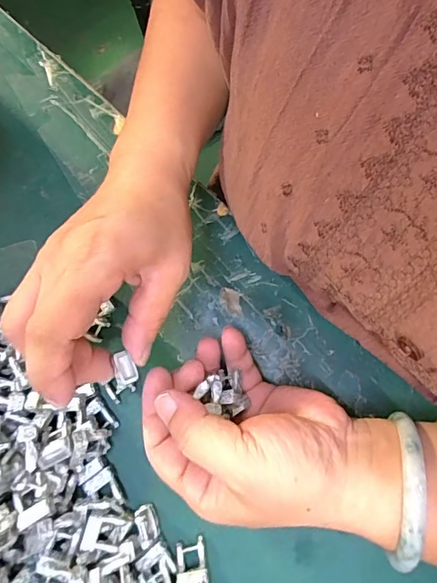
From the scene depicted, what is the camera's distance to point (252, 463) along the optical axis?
21.0 cm

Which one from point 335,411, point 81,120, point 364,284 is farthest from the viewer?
point 81,120

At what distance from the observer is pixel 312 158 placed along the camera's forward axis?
173 mm

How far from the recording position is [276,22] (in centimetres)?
15.9

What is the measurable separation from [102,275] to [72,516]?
15.0cm

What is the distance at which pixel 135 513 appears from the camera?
287 millimetres

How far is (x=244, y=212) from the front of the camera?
23.7cm

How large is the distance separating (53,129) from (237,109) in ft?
0.64

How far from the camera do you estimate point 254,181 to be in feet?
0.70

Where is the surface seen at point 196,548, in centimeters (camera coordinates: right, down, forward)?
(-0.8, 13.7, 28.7)

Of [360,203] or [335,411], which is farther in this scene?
[335,411]

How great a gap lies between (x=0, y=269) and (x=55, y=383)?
0.534ft

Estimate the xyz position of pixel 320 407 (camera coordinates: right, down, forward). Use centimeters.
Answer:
(5.9, 5.7, 24.5)

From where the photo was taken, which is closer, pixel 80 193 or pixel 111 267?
pixel 111 267

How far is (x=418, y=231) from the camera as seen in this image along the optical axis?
164mm

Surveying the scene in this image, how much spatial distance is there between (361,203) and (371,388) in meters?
0.16

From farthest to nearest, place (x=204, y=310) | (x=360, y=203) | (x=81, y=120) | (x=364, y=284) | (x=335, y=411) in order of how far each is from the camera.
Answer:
(x=81, y=120), (x=204, y=310), (x=335, y=411), (x=364, y=284), (x=360, y=203)

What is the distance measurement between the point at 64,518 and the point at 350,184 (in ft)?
0.78

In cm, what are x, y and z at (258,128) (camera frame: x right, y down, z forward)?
(2.1, -8.3, 19.4)

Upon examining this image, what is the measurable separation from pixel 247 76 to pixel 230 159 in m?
0.06

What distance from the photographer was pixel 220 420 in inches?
8.78

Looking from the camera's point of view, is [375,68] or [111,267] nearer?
[375,68]

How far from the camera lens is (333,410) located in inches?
9.60
